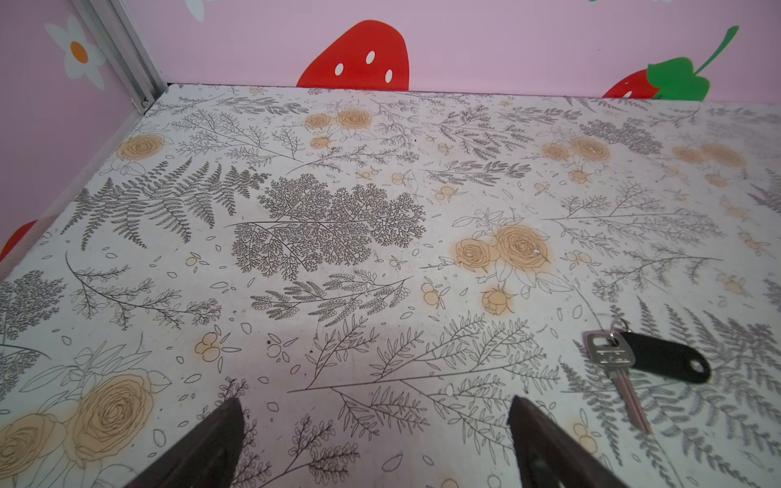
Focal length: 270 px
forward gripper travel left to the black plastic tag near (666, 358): 5.8 cm
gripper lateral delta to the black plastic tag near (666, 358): Right by 17.6 cm
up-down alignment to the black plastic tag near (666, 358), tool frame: Down by 3.8 cm
